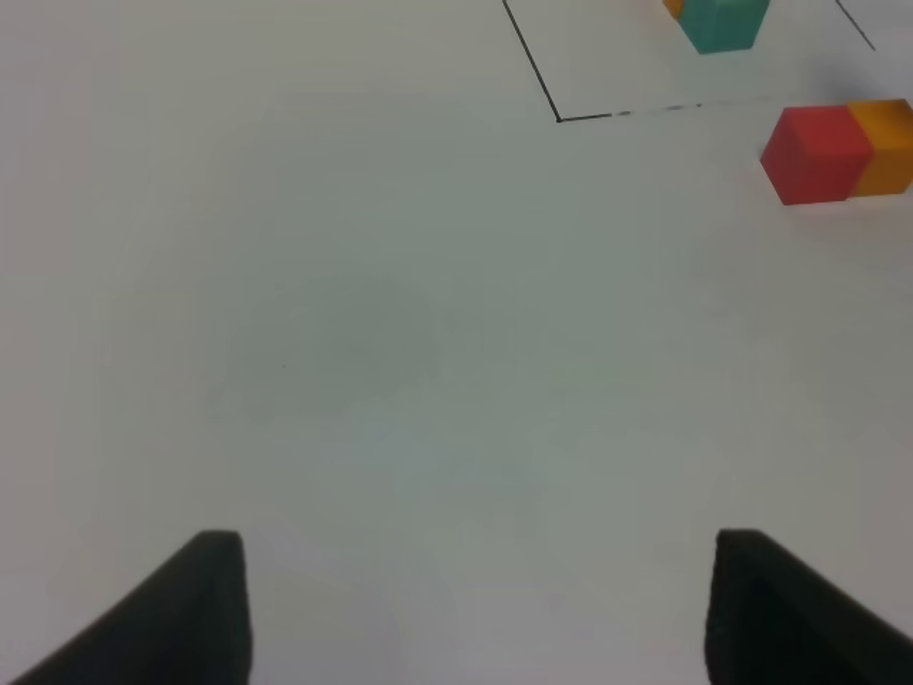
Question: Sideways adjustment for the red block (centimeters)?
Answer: 19.0 centimetres to the right

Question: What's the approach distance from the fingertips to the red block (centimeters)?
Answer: 37.0 centimetres

